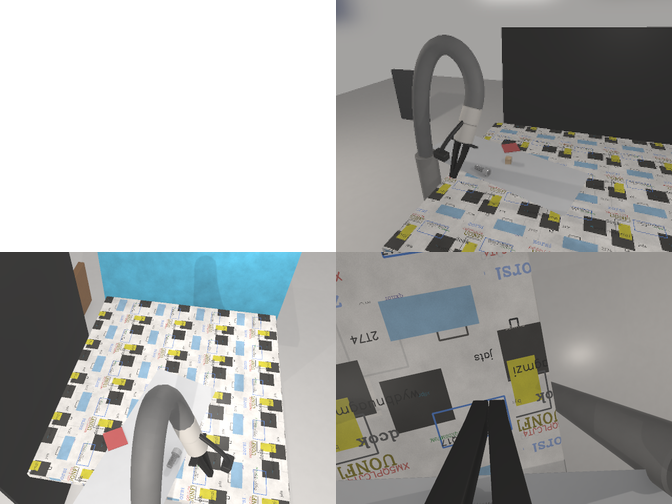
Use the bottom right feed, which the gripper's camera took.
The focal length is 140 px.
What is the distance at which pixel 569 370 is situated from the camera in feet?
3.62

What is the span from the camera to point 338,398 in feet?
0.44

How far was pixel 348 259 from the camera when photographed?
4.81 inches

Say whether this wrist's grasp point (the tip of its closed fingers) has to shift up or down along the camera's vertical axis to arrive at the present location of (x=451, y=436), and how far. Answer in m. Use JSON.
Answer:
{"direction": "down", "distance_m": 0.043}

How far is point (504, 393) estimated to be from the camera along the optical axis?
0.15 meters

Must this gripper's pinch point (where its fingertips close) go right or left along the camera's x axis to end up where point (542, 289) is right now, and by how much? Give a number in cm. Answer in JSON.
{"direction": "right", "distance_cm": 28.7}

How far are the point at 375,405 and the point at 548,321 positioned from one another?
1.10 m

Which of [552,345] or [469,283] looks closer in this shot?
[469,283]

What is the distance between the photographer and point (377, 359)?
0.13 metres

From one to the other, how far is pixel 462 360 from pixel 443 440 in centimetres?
8.9

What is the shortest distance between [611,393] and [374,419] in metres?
1.46

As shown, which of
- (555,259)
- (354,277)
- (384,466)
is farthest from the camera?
(555,259)

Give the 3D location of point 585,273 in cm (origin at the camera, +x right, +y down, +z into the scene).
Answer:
(59.5, -76.4, 102.7)

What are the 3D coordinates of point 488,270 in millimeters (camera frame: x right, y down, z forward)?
(-15, -104, 135)

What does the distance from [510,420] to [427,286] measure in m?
0.16

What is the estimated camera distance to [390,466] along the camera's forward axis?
5.83 inches

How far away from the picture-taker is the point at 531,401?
0.16m

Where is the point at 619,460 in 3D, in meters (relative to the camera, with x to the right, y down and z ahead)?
(1.042, 0.744, 1.260)

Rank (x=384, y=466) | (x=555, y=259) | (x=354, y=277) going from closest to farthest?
1. (x=354, y=277)
2. (x=384, y=466)
3. (x=555, y=259)

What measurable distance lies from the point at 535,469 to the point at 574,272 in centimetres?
131.2

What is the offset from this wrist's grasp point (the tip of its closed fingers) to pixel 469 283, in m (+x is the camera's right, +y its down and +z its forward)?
(-0.023, -0.112, 0.041)

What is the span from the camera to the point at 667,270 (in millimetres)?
1091

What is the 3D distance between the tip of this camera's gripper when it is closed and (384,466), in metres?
0.15

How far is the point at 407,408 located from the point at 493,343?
0.11 metres

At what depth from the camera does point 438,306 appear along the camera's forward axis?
0.441ft

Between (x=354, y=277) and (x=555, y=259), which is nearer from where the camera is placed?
(x=354, y=277)
